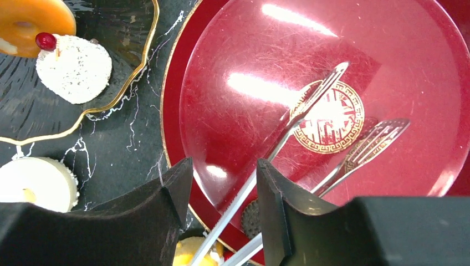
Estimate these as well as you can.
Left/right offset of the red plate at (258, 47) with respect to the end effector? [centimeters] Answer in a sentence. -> The lateral shift required before the jaws line up with the red plate at (258, 47) is 3.1 centimeters to the right.
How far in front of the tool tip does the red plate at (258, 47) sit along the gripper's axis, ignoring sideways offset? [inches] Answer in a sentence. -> The forward offset of the red plate at (258, 47) from the gripper's fingertips along the tool axis is 4.8 inches.
